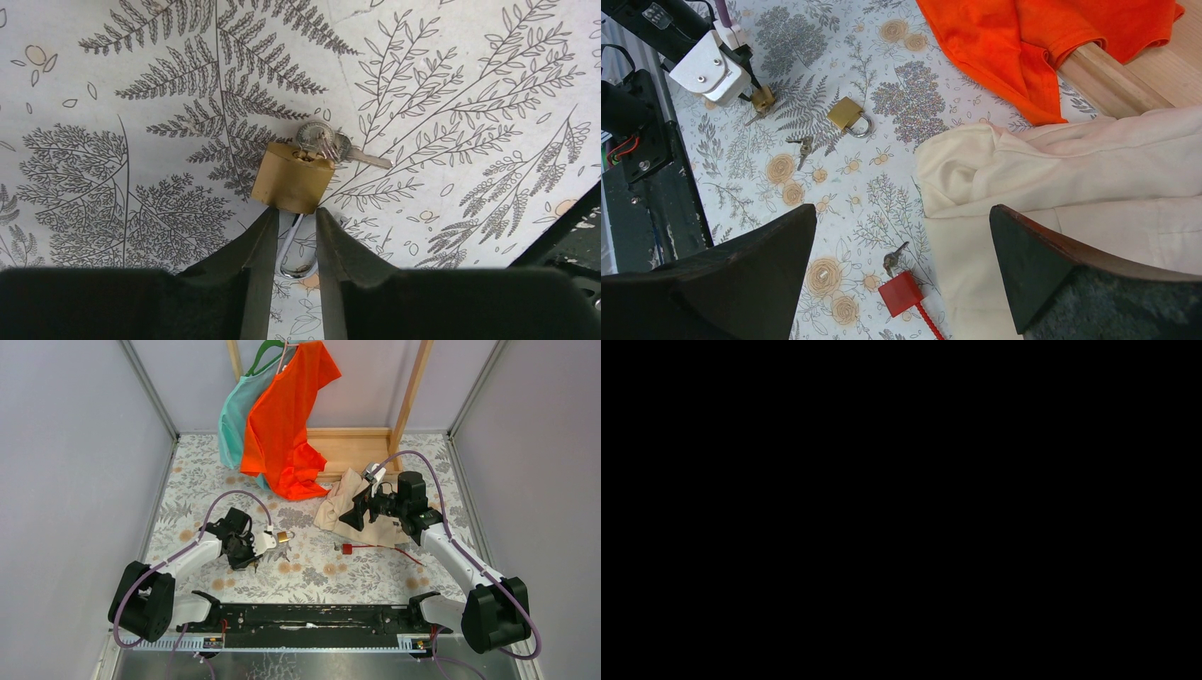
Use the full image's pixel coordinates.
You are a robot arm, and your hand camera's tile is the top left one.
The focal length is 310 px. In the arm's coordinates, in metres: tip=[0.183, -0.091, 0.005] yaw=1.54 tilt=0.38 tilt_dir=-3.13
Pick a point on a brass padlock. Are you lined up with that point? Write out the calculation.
Brass padlock: pixel (294, 177)
Going straight down, the gripper lands at: (297, 211)
Offset right in the picture ≈ -0.001 m
Offset up in the picture ≈ 0.027 m
Picture right, in the arm's axes = (cos(yaw), sin(yaw)) = (cos(1.54), sin(1.54)) = (0.031, 1.000)
Picture up, in the arm's axes = (-sin(yaw), cos(yaw)) = (-1.000, 0.031)
Move = offset right × picture right + offset up × picture up = -0.001 × (0.031, 1.000) + 0.027 × (-1.000, 0.031) = (-0.027, 0.000) m
Target = tip + move = (0.183, -0.091) + (-0.027, 0.000) = (0.156, -0.091) m
Length of the move = √((-0.027)² + 0.000²) = 0.027 m
Lined up (within 0.02 m)? 0.027 ≥ 0.02, so no
